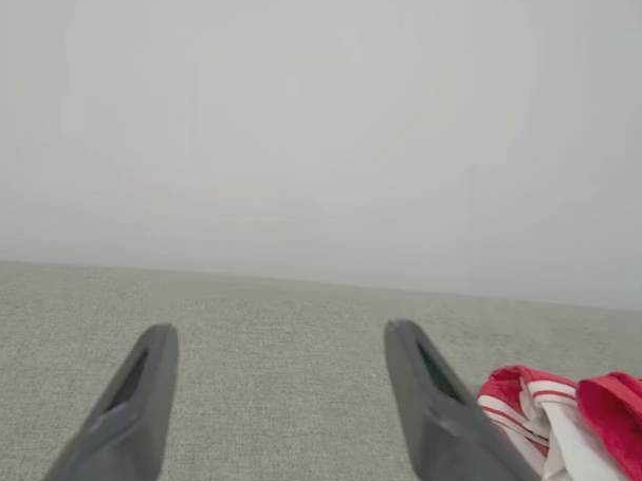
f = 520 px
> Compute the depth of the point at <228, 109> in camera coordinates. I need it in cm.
59.0 cm.
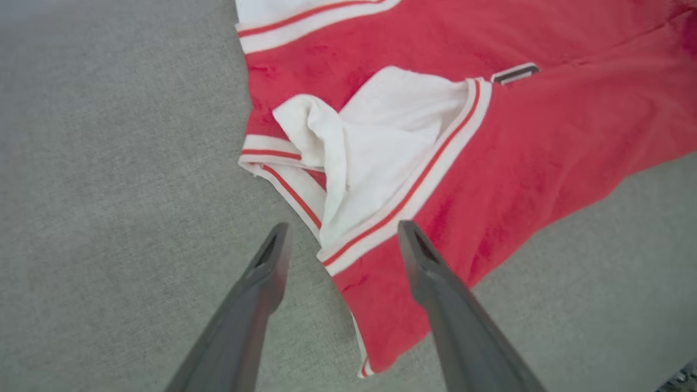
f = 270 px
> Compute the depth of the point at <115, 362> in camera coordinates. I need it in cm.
16.4 cm.
